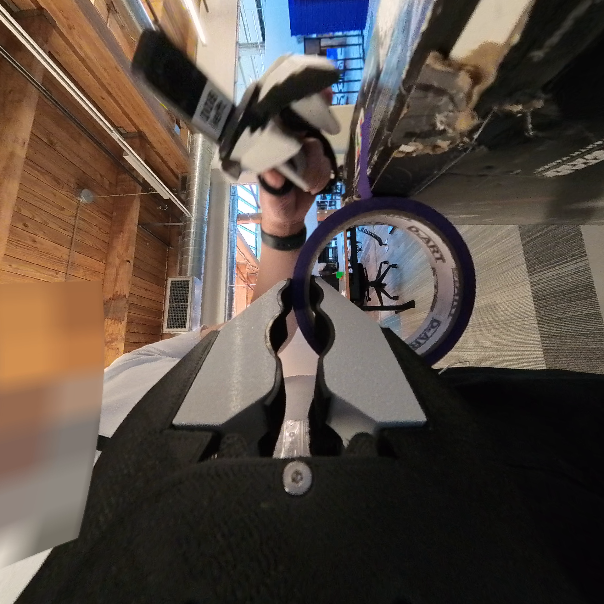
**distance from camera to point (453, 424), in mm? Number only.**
64

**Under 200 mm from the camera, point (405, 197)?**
yes

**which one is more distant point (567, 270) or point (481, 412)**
point (567, 270)

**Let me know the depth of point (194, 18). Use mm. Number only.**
3323

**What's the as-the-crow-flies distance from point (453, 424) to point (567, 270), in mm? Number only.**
1358

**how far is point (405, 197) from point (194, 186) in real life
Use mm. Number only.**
4019

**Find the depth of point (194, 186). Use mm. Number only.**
3504

